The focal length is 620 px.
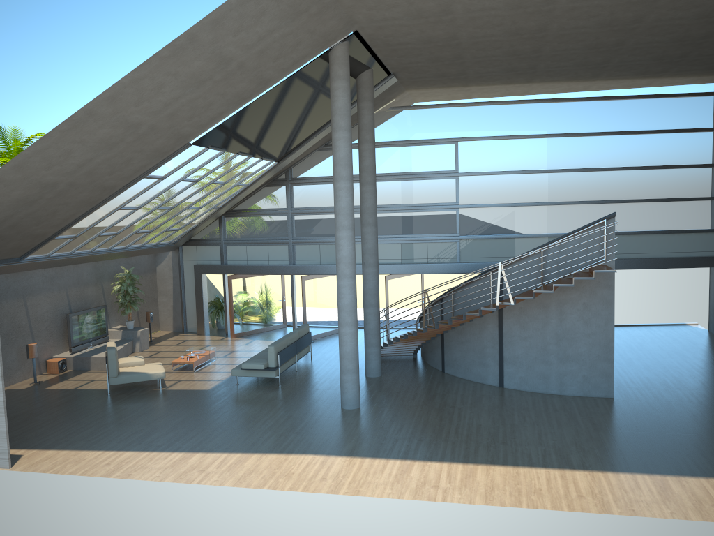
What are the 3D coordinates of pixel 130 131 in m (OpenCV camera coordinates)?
(-3.76, -2.26, 10.24)

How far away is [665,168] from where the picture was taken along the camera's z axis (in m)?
17.0

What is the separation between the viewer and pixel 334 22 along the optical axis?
34.4 ft

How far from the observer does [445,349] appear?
14358mm

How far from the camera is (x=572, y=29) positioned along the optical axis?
38.6ft

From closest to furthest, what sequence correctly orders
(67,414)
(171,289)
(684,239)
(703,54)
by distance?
(67,414), (703,54), (684,239), (171,289)

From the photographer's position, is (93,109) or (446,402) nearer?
(93,109)

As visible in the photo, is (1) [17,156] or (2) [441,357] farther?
(2) [441,357]

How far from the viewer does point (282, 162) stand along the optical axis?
17009 millimetres

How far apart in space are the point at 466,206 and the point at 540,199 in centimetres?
203

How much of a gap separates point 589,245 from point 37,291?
12957 millimetres

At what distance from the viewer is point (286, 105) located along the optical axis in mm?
12987

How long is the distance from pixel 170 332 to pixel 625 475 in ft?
50.9

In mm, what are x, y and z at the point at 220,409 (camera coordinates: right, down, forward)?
(-2697, 2794, 12235)

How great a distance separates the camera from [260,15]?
29.2 feet

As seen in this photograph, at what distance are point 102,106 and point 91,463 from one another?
548 cm

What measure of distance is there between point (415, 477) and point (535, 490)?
1652 millimetres

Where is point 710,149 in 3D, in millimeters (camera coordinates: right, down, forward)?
(9699, -3258, 16948)

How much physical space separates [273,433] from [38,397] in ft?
20.1

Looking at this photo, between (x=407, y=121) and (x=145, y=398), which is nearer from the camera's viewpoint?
(x=145, y=398)

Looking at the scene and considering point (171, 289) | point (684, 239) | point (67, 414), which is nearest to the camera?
point (67, 414)

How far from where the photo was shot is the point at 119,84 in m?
8.62

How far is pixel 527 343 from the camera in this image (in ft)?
41.6
